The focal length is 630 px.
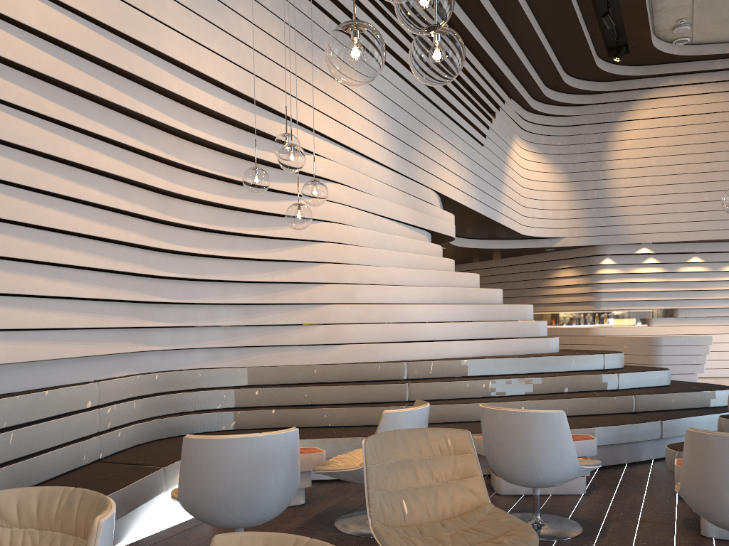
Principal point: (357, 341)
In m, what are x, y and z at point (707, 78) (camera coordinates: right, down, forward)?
(6.42, -4.82, 11.51)

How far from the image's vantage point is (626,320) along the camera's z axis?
13.3 meters

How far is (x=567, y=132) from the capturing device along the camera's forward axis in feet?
40.2

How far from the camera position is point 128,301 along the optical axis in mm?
4565

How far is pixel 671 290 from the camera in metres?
12.7

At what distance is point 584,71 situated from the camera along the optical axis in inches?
449

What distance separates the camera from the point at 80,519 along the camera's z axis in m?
1.89

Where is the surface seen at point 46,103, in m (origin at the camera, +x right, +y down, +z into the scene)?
(-1.57, -1.21, 3.18)

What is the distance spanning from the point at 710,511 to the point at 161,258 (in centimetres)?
366

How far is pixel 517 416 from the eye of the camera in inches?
140

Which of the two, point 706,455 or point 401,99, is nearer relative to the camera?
point 706,455

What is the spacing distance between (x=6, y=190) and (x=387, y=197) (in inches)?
159

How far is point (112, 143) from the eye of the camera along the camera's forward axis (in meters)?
3.69

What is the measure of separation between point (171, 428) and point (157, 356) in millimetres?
581

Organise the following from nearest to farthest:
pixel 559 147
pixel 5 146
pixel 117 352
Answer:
pixel 5 146 < pixel 117 352 < pixel 559 147

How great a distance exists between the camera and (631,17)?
32.0 ft

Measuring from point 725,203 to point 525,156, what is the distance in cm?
909

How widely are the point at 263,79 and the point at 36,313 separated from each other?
238cm

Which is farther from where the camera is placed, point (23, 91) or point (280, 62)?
point (280, 62)

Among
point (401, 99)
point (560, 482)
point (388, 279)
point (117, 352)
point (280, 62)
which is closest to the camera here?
point (560, 482)

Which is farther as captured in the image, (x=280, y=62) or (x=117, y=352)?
(x=280, y=62)

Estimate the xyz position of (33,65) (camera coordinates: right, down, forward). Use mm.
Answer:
(-1572, -1339, 3051)

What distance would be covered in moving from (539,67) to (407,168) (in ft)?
17.5
